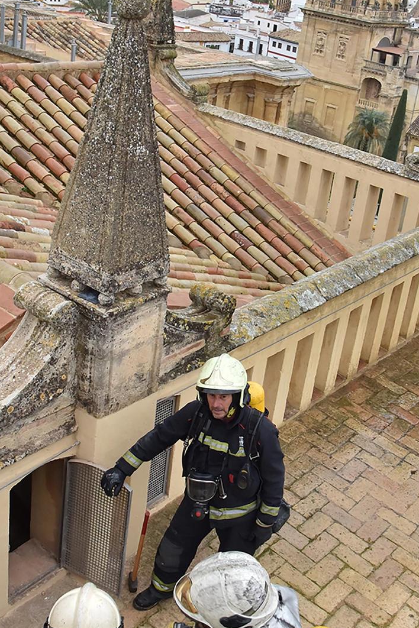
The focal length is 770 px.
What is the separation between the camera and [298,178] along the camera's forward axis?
10.6 m

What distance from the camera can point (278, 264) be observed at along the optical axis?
9.11 m

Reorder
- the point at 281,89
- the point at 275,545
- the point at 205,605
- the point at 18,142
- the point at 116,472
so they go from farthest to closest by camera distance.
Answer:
the point at 281,89 > the point at 18,142 > the point at 275,545 > the point at 116,472 > the point at 205,605

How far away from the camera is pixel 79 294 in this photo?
14.0 feet

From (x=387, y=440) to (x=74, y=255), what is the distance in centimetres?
391

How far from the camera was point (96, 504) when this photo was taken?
15.9ft

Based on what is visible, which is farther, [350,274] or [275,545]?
[350,274]

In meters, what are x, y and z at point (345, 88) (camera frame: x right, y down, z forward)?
(12.64, -20.93, 70.14)

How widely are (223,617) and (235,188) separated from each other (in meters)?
7.33

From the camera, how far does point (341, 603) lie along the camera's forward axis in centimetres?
533

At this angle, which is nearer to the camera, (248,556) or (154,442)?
(248,556)

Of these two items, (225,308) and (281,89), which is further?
(281,89)

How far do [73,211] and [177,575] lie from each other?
2.40m

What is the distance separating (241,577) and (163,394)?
213cm

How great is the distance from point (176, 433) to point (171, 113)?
7011mm

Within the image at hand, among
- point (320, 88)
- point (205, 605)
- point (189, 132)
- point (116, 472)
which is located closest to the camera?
point (205, 605)

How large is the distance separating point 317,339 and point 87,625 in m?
4.14

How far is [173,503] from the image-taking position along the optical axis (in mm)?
5890

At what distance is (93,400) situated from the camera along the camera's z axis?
14.7 feet

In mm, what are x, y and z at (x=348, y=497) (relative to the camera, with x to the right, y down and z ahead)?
(1114, 1459, 6272)

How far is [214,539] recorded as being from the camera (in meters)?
5.68

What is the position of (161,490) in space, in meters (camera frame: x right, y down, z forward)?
(-0.35, 1.28, 5.76)

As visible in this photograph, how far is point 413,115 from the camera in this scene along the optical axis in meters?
69.8
